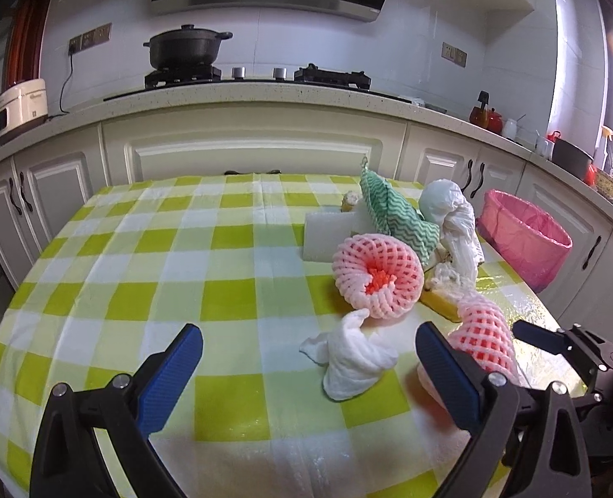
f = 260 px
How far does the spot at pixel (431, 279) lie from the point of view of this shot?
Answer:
260 millimetres
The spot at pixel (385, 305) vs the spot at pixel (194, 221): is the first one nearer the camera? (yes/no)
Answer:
yes
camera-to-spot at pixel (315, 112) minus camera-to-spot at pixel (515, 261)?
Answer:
141 millimetres
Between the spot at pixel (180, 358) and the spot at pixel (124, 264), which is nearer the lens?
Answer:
the spot at pixel (180, 358)
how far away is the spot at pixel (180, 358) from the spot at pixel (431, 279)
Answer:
255 millimetres
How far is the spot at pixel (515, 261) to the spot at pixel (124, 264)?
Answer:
636 millimetres
